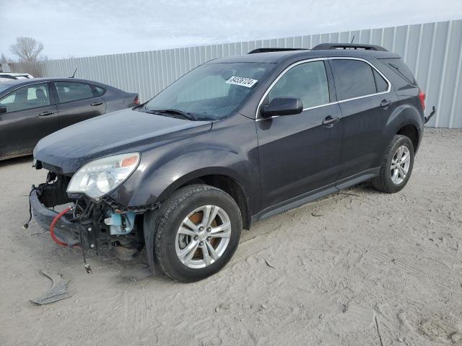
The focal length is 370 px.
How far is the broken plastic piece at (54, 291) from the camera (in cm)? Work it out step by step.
Edge pixels: (29, 300), (69, 280)
Real size ≈ 34.6 cm
Size in the image = √((69 - 29)² + (300 - 280)²) = 45 px
Distance from the camera = focal length × real size / size in the image = 370 × 34.6 / 45 = 284.5 cm
